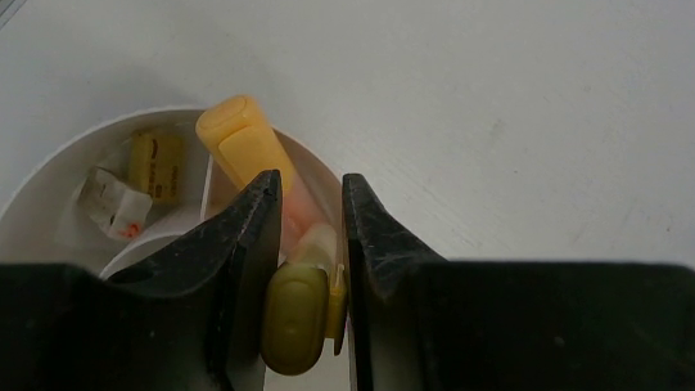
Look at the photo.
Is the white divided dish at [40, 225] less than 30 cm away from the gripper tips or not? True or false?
True.
